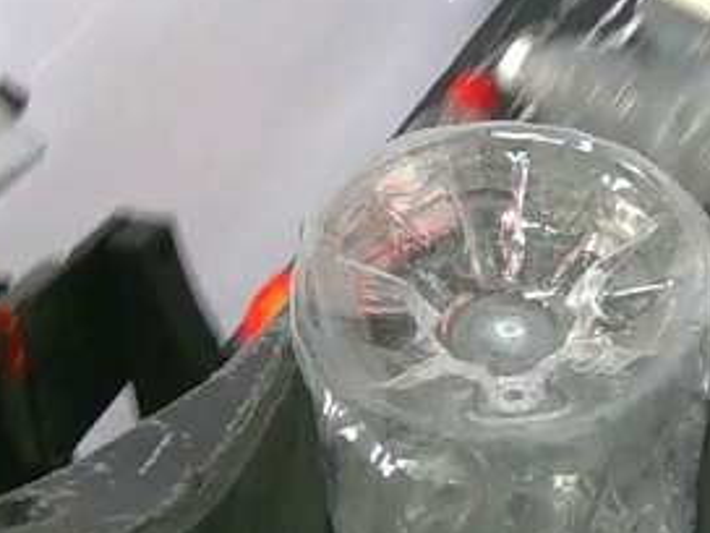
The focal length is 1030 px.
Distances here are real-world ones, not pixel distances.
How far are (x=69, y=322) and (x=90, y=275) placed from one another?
0.015 meters

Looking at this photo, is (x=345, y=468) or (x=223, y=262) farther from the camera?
(x=223, y=262)

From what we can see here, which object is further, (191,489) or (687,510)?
(687,510)

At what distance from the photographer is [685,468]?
0.114 meters

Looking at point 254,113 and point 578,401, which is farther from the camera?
point 254,113

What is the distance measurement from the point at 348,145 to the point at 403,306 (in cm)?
70.3

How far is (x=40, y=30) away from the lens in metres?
0.677

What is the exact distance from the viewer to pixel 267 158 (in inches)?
31.10

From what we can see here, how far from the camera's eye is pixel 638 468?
11.2 cm

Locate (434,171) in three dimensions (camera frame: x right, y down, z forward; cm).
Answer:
(1.1, -1.3, 13.5)

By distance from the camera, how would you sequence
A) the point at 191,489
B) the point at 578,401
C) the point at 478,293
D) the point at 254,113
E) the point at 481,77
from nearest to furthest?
the point at 191,489
the point at 578,401
the point at 478,293
the point at 481,77
the point at 254,113

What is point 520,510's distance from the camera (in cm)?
11.2

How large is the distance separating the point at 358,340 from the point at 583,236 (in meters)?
0.032

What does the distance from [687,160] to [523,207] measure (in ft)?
1.409

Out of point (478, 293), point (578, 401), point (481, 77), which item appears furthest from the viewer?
point (481, 77)

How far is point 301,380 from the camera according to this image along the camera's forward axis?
0.116 m

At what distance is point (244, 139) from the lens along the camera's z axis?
2.546ft

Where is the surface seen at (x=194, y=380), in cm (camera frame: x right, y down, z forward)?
(-4.6, 3.3, 31.3)

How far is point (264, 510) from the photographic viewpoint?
0.310ft

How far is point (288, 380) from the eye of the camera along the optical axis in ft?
0.375

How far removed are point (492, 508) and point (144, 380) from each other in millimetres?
220

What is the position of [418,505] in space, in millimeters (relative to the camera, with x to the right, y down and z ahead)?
(7, 26, 115)

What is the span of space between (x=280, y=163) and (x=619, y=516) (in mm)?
698
